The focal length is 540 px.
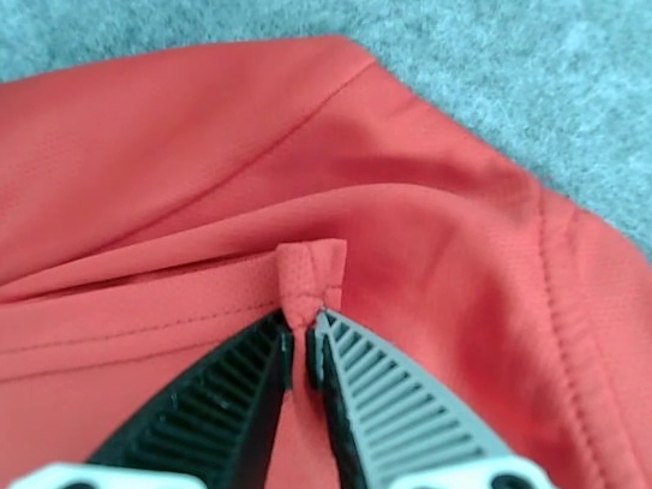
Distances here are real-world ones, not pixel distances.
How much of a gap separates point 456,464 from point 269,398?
0.134ft

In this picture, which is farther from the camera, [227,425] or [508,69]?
[508,69]

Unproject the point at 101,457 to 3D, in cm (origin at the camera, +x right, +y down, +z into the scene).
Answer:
(-3.3, 3.1, 8.1)

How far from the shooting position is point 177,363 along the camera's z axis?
0.498 feet

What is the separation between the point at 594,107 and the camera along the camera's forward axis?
0.138 meters

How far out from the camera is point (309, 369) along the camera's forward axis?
0.412 ft

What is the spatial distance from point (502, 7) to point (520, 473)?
4.37 inches

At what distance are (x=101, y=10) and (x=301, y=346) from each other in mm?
110

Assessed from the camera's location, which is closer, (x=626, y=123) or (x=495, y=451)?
(x=495, y=451)

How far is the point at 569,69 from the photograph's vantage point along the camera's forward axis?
0.136 metres

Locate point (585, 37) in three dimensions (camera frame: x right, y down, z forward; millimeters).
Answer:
(64, -51, 135)

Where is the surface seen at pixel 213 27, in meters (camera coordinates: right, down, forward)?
(-0.031, -0.060, 0.150)

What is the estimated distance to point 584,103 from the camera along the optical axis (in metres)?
0.138

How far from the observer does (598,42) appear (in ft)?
0.444

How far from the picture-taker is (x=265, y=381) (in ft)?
0.345

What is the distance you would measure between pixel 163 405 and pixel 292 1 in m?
0.108

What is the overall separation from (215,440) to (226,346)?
2.5cm

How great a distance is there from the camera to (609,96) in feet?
0.450

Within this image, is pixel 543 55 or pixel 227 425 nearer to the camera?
pixel 227 425

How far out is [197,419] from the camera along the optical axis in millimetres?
92
